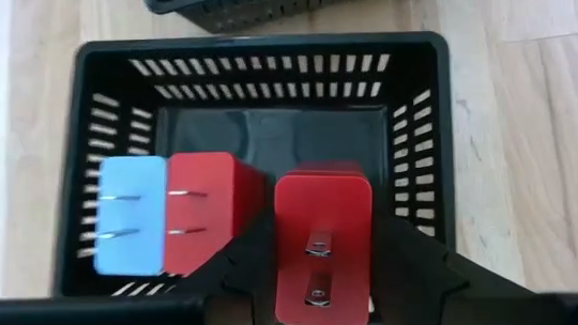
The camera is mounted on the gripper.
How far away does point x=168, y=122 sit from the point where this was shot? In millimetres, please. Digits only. 198
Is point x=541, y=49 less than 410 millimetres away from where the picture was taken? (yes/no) yes
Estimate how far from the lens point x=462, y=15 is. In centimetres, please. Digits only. 19.0
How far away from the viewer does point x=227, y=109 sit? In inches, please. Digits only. 7.7
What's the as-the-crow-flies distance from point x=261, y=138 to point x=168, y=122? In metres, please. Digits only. 0.055
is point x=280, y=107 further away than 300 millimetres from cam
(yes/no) no
